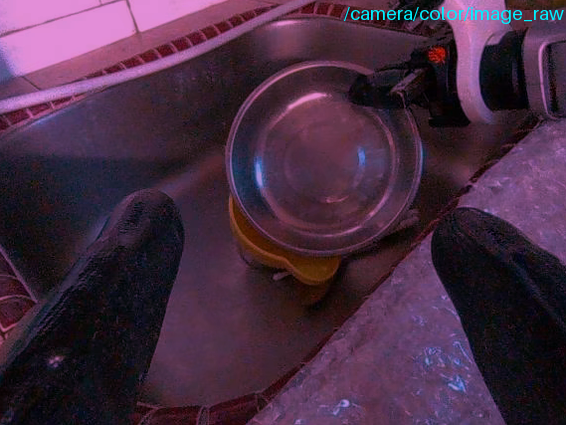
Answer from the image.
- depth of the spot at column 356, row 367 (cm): 13
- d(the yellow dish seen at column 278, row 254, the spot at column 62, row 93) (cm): 24
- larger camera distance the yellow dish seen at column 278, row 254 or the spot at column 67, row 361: yellow dish seen at column 278, row 254
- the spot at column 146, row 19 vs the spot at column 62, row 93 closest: spot at column 62, row 93
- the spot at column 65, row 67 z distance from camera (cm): 40
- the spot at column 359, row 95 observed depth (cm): 32
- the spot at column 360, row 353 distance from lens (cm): 13
